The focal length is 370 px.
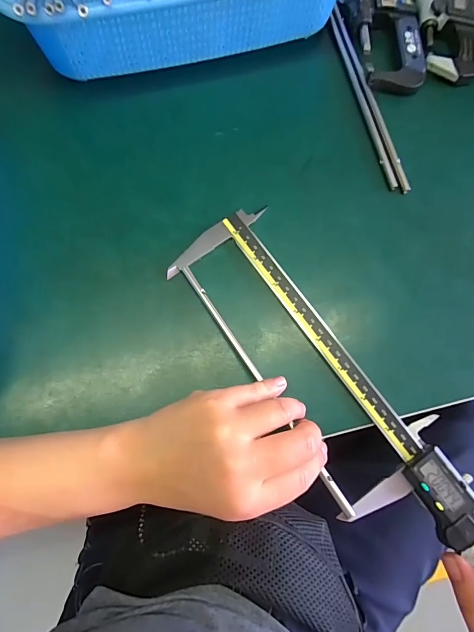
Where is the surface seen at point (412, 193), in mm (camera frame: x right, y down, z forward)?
(141, -98, 309)

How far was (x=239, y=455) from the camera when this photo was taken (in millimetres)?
190

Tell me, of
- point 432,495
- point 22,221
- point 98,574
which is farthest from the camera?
point 98,574

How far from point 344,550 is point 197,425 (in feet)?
1.06

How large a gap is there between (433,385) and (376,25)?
0.31 metres

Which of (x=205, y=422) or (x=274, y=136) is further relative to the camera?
(x=274, y=136)

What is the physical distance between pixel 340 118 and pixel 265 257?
140 mm

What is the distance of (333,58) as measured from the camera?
0.34 meters

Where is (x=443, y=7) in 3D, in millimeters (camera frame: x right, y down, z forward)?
(170, -254, 321)

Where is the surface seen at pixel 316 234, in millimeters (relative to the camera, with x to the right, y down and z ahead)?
(62, -64, 296)

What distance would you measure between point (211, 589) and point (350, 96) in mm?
426

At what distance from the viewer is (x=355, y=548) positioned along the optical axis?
16.33 inches

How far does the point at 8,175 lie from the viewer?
0.31 meters

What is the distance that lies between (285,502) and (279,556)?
0.16 metres

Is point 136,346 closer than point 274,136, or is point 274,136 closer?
point 136,346

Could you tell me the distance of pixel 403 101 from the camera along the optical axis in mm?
331

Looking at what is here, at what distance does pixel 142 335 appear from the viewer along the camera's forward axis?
0.902 ft

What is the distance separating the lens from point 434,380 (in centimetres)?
27.4

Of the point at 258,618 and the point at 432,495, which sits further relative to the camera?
the point at 258,618

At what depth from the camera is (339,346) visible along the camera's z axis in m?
0.27

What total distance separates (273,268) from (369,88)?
0.585 feet

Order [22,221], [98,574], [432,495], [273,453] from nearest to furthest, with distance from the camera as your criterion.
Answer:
1. [273,453]
2. [432,495]
3. [22,221]
4. [98,574]

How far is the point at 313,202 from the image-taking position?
30.2cm
